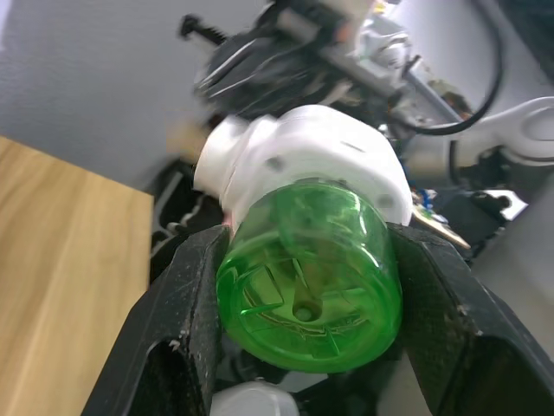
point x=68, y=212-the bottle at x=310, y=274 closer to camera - The bottle at x=310, y=274
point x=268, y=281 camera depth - 3.1 inches
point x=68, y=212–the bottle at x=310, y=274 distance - 17.8 inches
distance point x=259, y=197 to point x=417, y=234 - 1.9 inches
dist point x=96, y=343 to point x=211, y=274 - 12.6 inches
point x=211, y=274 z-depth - 3.1 inches
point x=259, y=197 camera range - 4.4 inches
